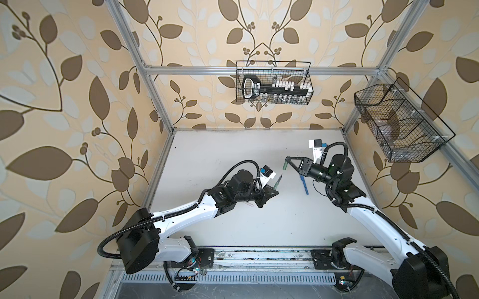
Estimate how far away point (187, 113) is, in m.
1.167
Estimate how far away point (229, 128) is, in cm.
124.3
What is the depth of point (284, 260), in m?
0.761
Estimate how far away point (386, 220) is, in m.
0.475
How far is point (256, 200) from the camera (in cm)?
66.9
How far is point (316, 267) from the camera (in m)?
0.734
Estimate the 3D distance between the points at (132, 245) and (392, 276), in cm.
63.8
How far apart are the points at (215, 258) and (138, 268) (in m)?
0.395
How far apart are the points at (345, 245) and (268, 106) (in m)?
0.796
